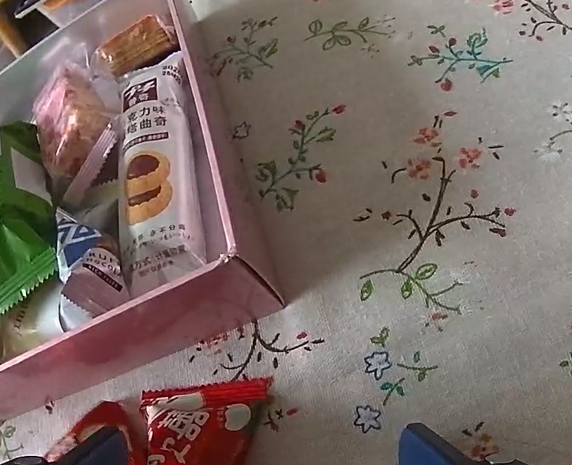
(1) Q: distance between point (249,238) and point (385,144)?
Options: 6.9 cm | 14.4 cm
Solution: 6.9 cm
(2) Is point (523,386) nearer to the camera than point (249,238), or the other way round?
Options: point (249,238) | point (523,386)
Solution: point (523,386)
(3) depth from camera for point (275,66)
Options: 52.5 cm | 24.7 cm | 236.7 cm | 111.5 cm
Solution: 24.7 cm
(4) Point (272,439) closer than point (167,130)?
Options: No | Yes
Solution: Yes
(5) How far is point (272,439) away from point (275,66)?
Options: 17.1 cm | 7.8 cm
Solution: 17.1 cm
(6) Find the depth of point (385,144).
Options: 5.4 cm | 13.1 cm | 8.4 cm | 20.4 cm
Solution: 20.4 cm
